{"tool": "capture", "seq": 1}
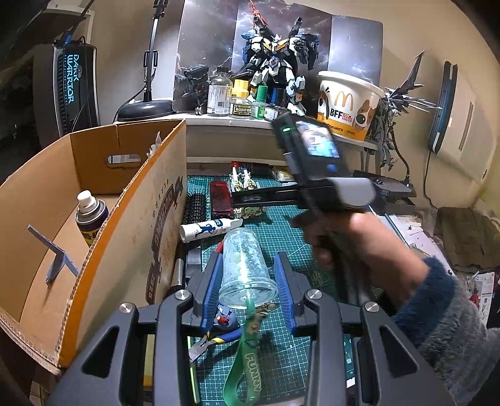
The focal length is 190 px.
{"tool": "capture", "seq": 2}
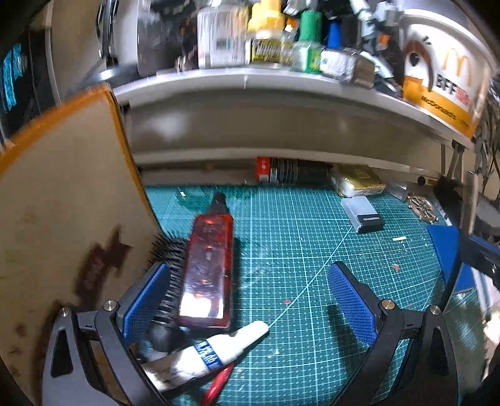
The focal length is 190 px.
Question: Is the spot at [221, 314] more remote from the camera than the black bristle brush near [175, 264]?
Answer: No.

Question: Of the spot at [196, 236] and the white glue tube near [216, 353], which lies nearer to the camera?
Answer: Comparing the spot at [196, 236] with the white glue tube near [216, 353], the nearer to the camera is the white glue tube near [216, 353].

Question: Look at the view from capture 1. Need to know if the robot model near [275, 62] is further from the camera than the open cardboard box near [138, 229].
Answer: Yes.

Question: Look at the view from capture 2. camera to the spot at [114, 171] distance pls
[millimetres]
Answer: Relative to the camera, the spot at [114, 171] sits at a depth of 108 mm.

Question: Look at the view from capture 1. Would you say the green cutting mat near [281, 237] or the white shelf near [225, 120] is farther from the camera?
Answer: From the camera's viewpoint, the farther of the green cutting mat near [281, 237] and the white shelf near [225, 120] is the white shelf.

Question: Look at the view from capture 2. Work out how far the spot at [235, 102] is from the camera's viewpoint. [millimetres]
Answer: Measured from the camera, the spot at [235, 102] is 251 mm away.

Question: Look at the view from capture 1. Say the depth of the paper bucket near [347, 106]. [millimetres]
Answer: Along the camera's viewing axis, the paper bucket near [347, 106] is 337 mm out.

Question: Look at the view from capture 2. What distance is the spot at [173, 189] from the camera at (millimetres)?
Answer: The camera's distance to the spot at [173, 189] comes out to 241 mm.

